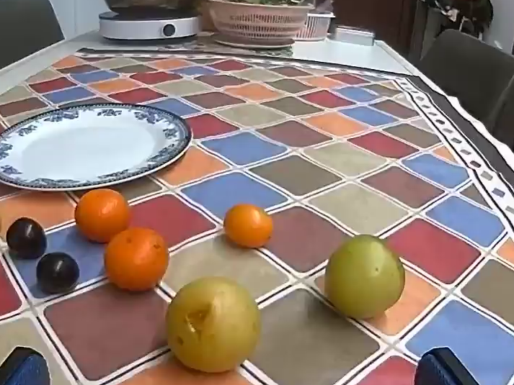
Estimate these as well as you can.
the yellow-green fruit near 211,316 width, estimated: 44 millimetres.
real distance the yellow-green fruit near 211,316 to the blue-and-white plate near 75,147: 307 millimetres.
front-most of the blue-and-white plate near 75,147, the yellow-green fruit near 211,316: The yellow-green fruit.
